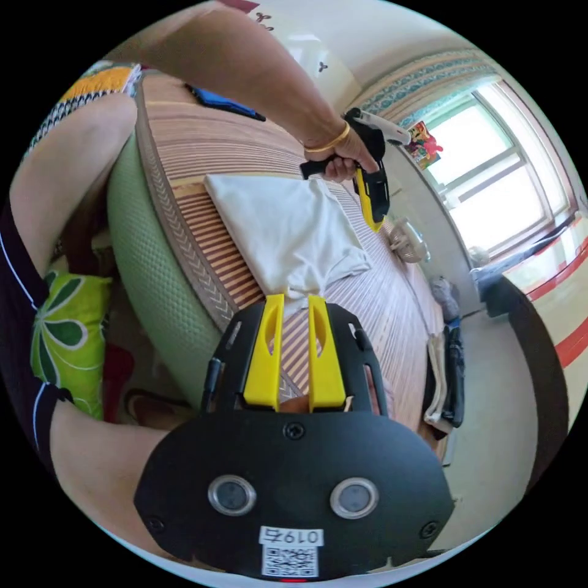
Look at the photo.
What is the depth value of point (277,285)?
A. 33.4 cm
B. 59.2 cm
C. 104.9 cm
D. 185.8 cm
A

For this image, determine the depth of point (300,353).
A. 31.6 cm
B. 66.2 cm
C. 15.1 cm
A

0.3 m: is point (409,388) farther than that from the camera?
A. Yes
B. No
A

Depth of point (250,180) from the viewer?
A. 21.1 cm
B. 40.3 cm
B

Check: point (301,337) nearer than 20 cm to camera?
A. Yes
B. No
B

